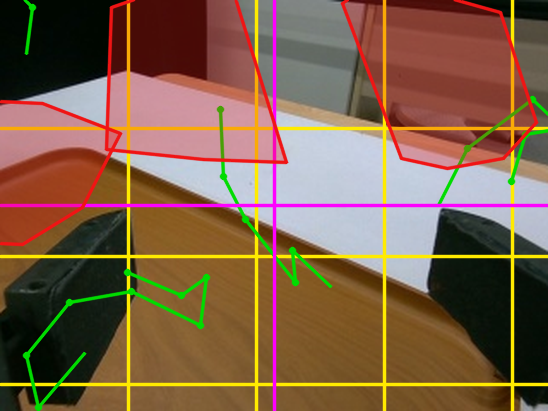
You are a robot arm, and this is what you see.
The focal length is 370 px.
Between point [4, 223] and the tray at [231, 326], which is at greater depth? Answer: point [4, 223]
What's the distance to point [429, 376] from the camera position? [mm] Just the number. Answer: 185
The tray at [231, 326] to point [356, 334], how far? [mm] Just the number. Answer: 67
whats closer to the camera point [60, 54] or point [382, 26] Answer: point [60, 54]
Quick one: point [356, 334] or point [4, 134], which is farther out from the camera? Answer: point [4, 134]
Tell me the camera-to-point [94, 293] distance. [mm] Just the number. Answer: 72
